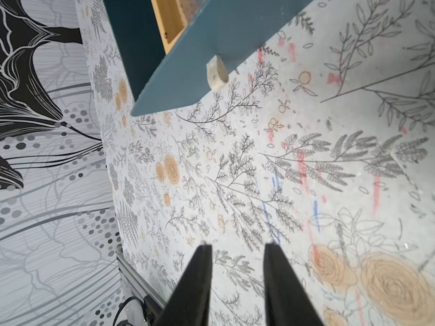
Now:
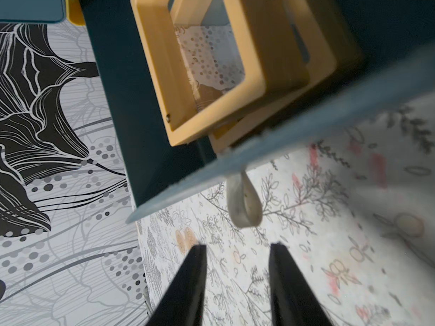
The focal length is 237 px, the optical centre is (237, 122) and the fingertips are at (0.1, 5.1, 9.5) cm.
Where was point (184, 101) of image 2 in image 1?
[176, 26]
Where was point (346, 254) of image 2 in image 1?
[276, 112]
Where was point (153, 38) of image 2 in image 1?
out of view
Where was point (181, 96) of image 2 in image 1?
[174, 23]
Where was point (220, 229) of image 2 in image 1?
[197, 140]
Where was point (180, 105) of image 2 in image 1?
[174, 28]
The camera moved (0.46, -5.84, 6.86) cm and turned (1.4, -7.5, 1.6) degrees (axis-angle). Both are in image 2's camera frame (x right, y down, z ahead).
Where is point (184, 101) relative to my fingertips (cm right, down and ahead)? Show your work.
Match in image 1: (176, 26)
Lens distortion: small, but non-square pixels can throw off triangulation
Depth ≈ 14.0 cm
Right of the camera = (x - centre x) * depth / focal length = (184 - 237) * 14.0 / 237 = -3.1 cm
Down from the camera = (y - centre y) * depth / focal length = (101 - 122) * 14.0 / 237 = -1.2 cm
Offset = (right, down, depth) - fingertips = (-3.1, -1.2, 14.0) - (0.1, 5.1, 9.5) = (-3.2, -6.3, 4.5) cm
Is that point where the fingertips would close? no
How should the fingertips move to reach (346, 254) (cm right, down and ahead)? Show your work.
Match in image 1: (276, 112)
Lens distortion: small
Corrected for the turn = (276, 112) rotated by (-1.4, 7.5, -1.6) degrees = (308, 116)
Parallax in y = 116 - 254 = -138 px
Pixels from centre = 116 - 122 = -6 px
Depth = (focal length * move down - pixels from centre * move ahead) / parallax = (237 * (-5.84) - (-6) * 6.86) / (-138) = (-1384.08 - (-41.16)) / (-138) = -1342.92 / (-138) = 9.7 cm
Right of the camera ≈ 4.5 cm
Down from the camera ≈ 5.1 cm
Offset = (right, down, depth) - fingertips = (4.5, 5.1, 9.7) - (0.1, 5.1, 9.5) = (4.4, 0.0, 0.2) cm
Is that point where the fingertips would close? maybe
